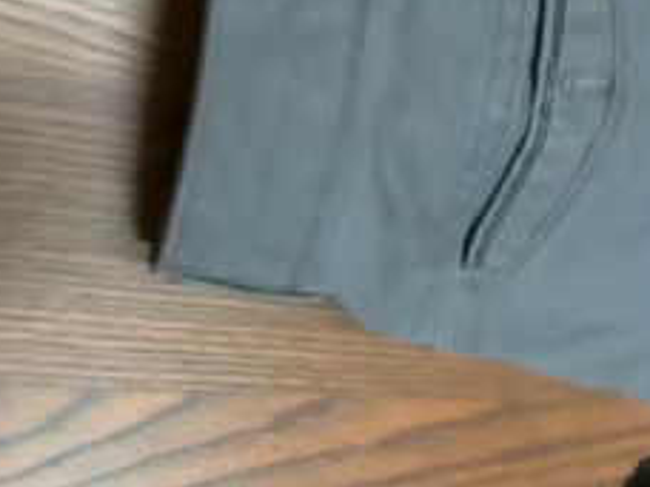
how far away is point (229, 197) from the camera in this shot 0.28 metres
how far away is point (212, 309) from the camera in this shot 0.29 metres
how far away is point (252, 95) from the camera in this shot 0.27 metres
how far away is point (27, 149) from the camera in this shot 0.25 metres
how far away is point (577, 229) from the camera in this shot 0.34 metres
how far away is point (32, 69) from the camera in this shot 0.24 metres
